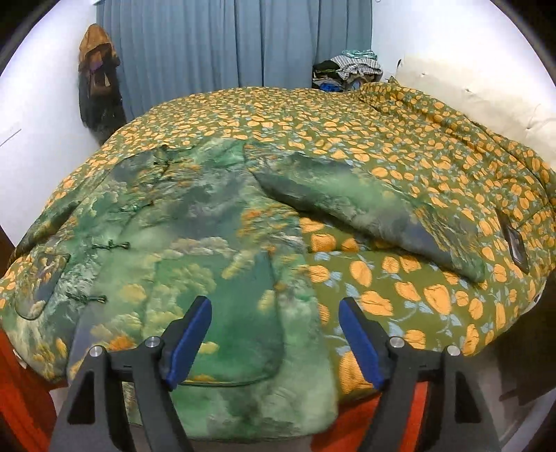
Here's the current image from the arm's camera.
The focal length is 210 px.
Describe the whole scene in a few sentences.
A large green jacket is spread out on a bed or similar surface covered with a green cloth that has an orange and yellow leafy pattern. Blue-grey curtains hang at the back between white walls, and a dark item hangs at the left. Two pairs of black gripper fingers reach in from the bottom of the picture.

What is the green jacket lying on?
The green jacket is on a green cover with an orange and yellow leafy pattern.

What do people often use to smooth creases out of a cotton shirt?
A hot iron

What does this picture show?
It shows a green jacket laid out on a patterned cover, with black gripper fingers in the foreground.

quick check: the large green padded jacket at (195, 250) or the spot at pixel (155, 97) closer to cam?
The large green padded jacket at (195, 250).

